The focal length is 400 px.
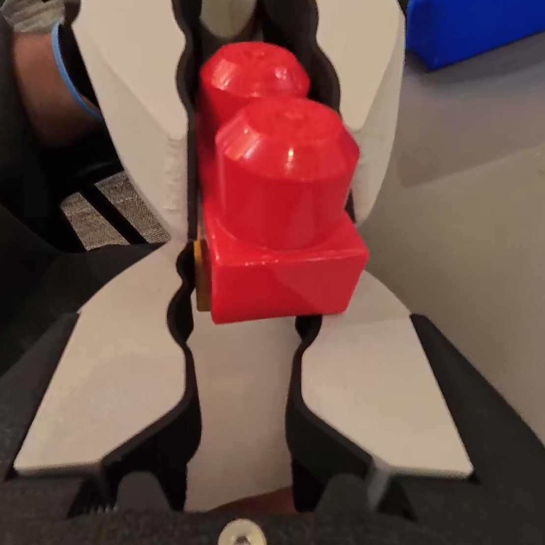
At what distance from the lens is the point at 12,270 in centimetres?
27.5

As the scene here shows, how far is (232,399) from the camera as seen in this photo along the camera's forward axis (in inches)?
7.49

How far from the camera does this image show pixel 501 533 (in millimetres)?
57

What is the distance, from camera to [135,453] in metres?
0.063

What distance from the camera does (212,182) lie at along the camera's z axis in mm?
86

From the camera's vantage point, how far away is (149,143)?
3.27 inches

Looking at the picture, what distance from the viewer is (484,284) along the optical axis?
0.190 metres

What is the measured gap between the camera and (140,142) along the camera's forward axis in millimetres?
84

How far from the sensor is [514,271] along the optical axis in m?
0.190
